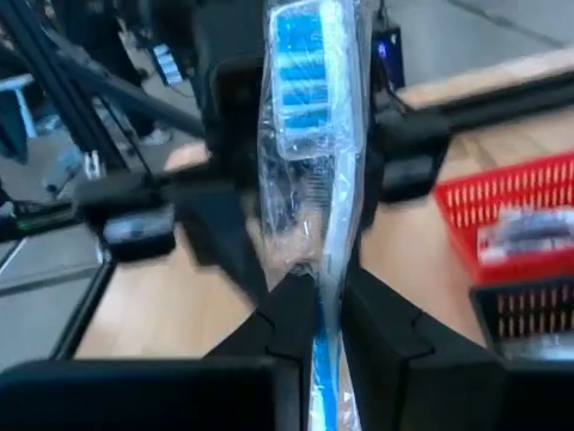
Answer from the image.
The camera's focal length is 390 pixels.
Estimate the distance from the camera to the spot at pixel x=511, y=291. [centimeters] No need to be exact. Leave out the unit. 26
Estimate the distance from the camera to the spot at pixel x=487, y=317. [centimeters] No need to be exact. Leave out the unit. 27
Estimate the distance from the camera to the spot at pixel x=551, y=301. [centimeters] No need to be exact. Leave out the unit. 26
Estimate the distance from the camera to the spot at pixel x=344, y=266. [centimeters] No need to be exact. Leave out the unit. 10
Estimate the distance from the camera to the spot at pixel x=31, y=371. [centimeters] No need to be exact. Leave out the unit. 3
Estimate the distance from the camera to the spot at pixel x=130, y=178. [centimeters] No need to be exact. Leave out the unit. 18
